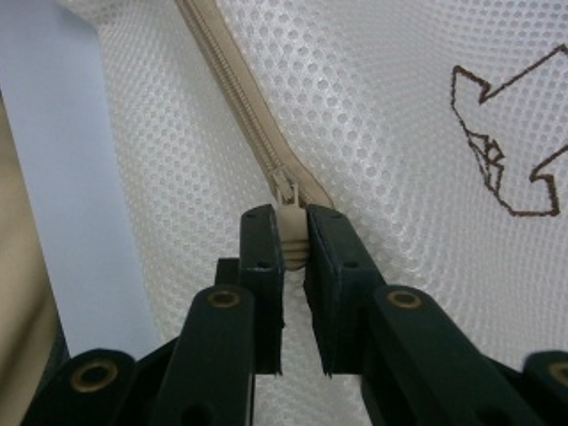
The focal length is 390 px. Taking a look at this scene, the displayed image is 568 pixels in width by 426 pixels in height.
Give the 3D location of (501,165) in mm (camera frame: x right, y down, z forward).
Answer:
(75, -16, 139)

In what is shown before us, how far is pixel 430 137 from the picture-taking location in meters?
0.120

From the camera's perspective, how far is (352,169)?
3.84 inches

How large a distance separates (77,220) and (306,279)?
0.394 ft

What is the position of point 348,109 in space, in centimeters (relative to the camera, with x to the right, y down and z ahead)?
(1.6, -2.7, 10.1)

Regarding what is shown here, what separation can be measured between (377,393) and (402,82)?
0.090 metres

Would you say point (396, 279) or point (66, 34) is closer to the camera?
point (396, 279)

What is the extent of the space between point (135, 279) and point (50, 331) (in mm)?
71

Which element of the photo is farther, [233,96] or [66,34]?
[66,34]

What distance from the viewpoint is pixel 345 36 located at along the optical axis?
0.107 m

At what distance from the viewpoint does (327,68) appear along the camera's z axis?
0.106m

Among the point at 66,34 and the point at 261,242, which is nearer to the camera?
the point at 261,242

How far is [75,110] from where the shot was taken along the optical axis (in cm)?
16.9

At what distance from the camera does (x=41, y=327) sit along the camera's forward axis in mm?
185

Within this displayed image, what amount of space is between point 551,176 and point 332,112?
9.9cm

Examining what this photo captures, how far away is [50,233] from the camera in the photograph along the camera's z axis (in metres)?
0.164

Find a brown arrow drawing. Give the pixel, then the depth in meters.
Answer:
(533,134), 0.151 meters

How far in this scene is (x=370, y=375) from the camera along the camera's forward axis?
7.2 centimetres
